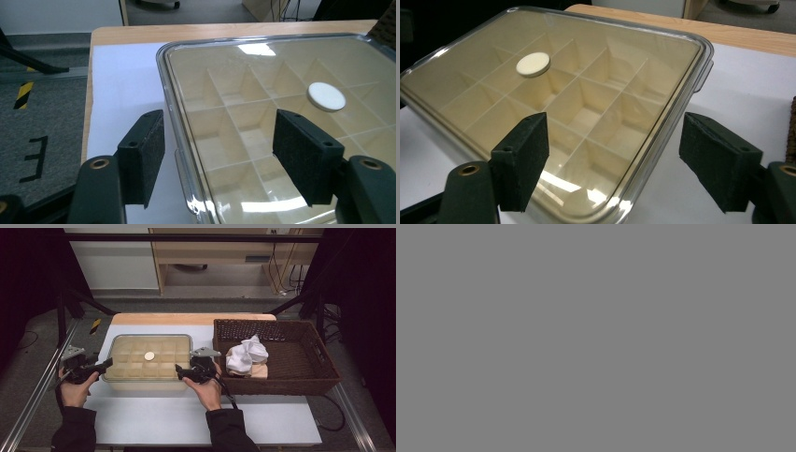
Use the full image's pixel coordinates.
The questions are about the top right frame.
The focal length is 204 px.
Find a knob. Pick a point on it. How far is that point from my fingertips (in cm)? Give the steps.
Where the fingertips would meet: pixel (613, 123), depth ≈ 11.2 cm
Knob: pixel (533, 64), depth ≈ 20.3 cm
Ahead = object depth - fingertip depth = 20.3 - 11.2 = 9.1 cm
Right of the fingertips ≈ -7.3 cm
Down from the fingertips ≈ -5.4 cm
Distance = √(ahead² + right² + down²) = √(9.1² + (-7.3)² + (-5.4)²) = 12.9 cm
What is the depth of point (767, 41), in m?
0.327
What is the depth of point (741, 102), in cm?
23.6
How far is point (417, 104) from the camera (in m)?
0.199
